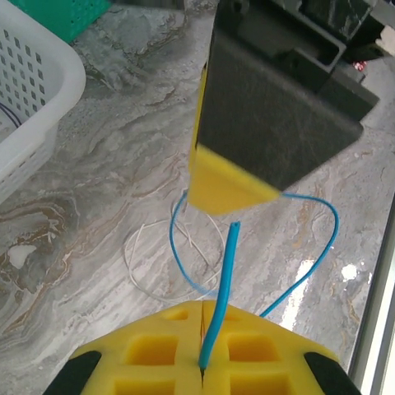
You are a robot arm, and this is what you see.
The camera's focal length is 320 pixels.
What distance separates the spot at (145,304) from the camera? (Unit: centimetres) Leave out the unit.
26.8
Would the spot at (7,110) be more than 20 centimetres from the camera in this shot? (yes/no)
Yes
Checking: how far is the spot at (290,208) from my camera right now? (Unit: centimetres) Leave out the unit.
32.5
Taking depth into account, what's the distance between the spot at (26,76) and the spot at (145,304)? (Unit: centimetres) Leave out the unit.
20.8
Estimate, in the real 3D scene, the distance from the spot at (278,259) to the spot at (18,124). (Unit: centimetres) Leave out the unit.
27.4
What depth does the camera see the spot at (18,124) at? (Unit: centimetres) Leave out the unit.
29.9
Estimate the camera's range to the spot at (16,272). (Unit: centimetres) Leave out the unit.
26.0
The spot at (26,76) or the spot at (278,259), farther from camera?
spot at (278,259)
